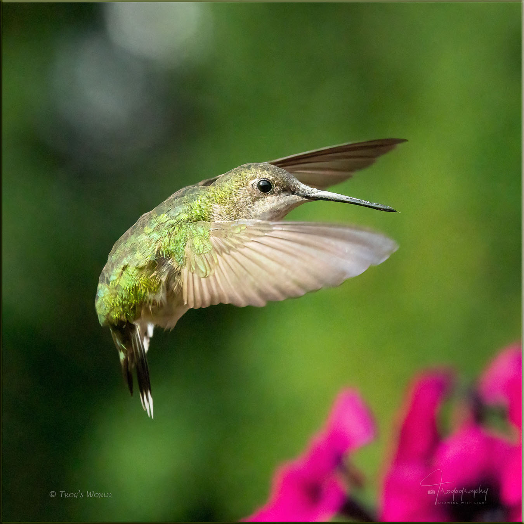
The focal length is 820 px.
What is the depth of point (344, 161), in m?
0.172
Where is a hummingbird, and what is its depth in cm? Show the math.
Position in the image: (235, 247)
Edge pixels: (99, 316), (405, 140)
Apparent size = √((405 - 99)² + (316 - 140)²) = 353 px
Real size ≈ 6.4 cm
Depth = focal length · real size / apparent size = 820 · 6.4 / 353 = 14.9 cm
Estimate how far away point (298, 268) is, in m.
0.135
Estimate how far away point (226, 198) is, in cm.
14.9
